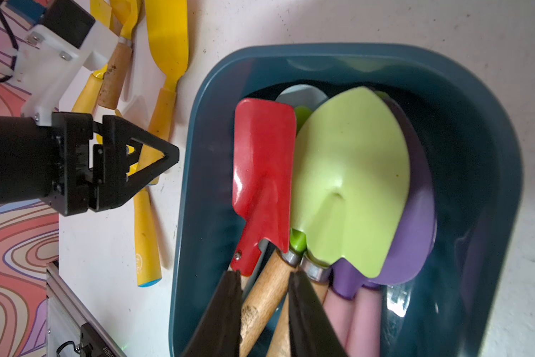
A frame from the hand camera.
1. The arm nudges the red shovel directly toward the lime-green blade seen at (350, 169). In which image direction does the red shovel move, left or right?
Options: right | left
right
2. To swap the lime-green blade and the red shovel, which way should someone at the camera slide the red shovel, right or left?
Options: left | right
right
